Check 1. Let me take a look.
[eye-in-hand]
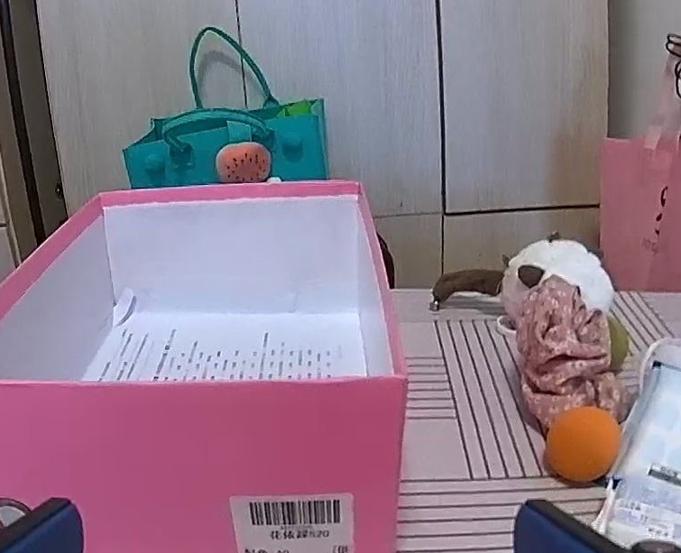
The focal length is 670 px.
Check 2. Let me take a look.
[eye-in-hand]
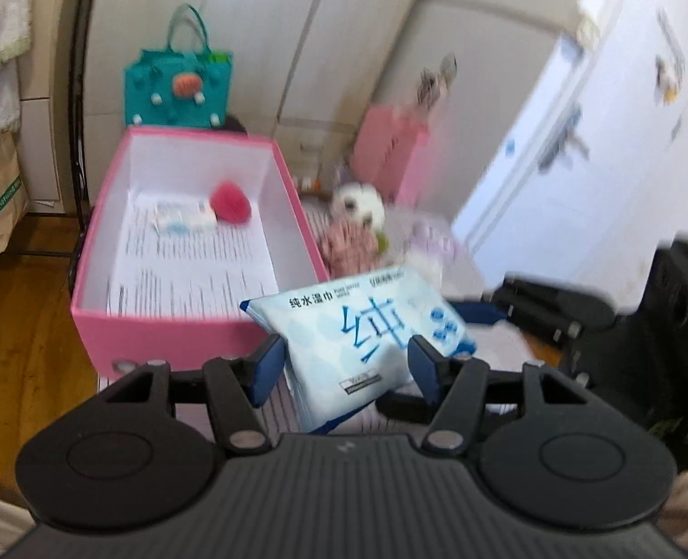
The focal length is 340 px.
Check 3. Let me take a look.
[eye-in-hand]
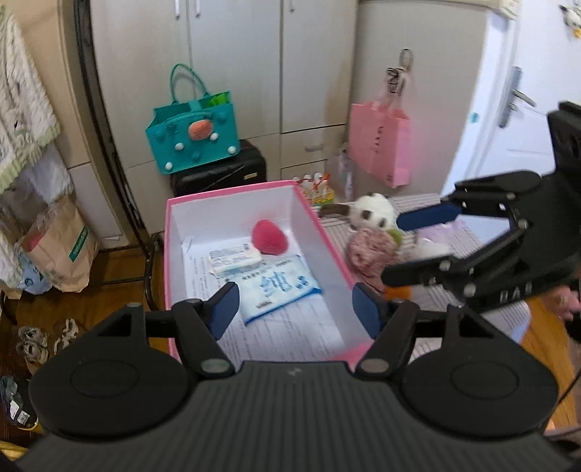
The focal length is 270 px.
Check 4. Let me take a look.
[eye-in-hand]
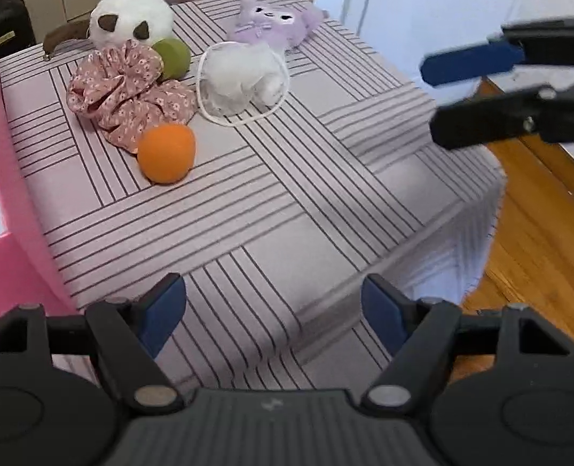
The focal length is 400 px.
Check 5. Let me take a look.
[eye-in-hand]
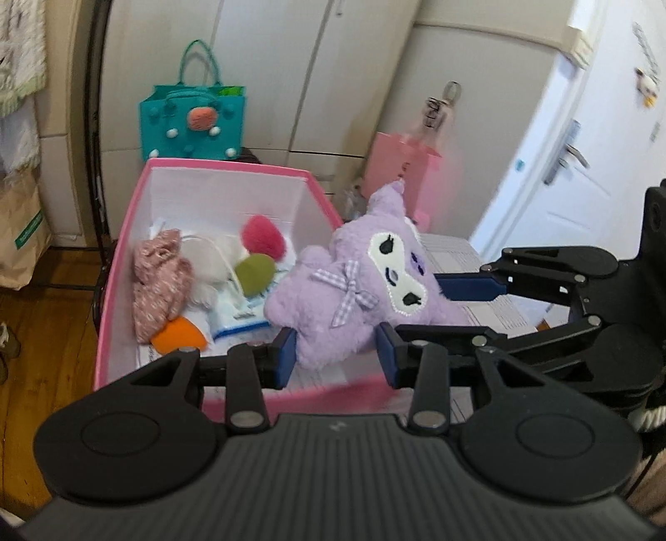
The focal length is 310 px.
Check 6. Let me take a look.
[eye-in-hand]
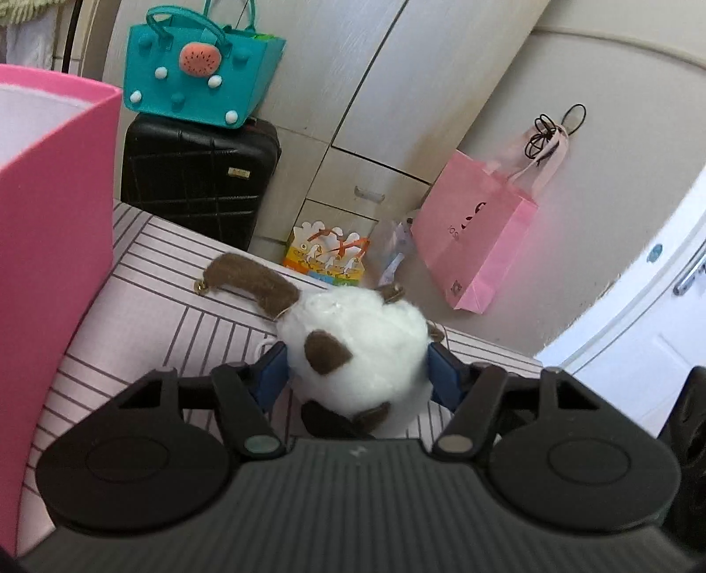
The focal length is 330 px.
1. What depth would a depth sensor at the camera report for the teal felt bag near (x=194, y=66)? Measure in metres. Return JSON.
{"estimate_m": 0.467}
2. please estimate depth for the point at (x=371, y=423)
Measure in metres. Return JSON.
{"estimate_m": 0.125}
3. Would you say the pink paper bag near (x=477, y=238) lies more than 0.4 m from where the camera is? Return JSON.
{"estimate": true}
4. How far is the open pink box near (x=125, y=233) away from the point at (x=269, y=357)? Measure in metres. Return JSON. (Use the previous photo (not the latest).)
{"estimate_m": 0.182}
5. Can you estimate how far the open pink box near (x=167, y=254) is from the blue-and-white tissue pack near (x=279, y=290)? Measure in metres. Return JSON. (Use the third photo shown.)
{"estimate_m": 0.167}
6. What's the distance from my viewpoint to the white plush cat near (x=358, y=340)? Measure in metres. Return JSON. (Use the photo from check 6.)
{"estimate_m": 0.134}
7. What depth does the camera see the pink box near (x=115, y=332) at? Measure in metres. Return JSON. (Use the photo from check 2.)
{"estimate_m": 0.193}
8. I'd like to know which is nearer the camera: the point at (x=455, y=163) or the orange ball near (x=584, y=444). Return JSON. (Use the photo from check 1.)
{"estimate": "orange ball near (x=584, y=444)"}
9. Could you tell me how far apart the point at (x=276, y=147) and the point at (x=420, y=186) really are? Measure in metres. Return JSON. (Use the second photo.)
{"estimate_m": 0.661}
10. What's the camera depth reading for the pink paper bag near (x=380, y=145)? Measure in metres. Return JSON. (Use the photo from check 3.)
{"estimate_m": 0.960}
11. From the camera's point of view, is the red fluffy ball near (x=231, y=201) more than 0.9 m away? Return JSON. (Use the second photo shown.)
{"estimate": false}
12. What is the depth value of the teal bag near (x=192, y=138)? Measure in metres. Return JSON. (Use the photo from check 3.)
{"estimate_m": 0.788}
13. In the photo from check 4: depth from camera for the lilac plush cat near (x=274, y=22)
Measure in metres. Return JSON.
{"estimate_m": 0.365}
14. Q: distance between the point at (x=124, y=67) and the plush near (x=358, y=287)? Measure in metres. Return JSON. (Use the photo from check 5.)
{"estimate_m": 1.010}
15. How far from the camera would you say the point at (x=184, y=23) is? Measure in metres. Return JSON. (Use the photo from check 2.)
{"estimate_m": 0.697}
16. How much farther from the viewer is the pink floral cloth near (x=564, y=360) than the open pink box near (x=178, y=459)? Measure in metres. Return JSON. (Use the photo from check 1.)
{"estimate_m": 0.127}
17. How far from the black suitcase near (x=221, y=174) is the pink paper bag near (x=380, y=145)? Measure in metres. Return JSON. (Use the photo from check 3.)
{"estimate_m": 0.593}
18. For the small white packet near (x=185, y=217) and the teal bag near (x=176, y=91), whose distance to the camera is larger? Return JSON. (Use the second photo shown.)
{"estimate": "teal bag"}
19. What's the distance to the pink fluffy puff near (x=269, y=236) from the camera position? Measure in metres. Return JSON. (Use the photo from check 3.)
{"estimate_m": 0.440}
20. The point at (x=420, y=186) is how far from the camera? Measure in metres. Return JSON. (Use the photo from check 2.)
{"estimate_m": 0.990}
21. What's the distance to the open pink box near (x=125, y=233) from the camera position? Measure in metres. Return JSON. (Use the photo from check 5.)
{"estimate_m": 0.206}
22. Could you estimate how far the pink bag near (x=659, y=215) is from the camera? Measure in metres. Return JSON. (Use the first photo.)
{"estimate_m": 0.971}
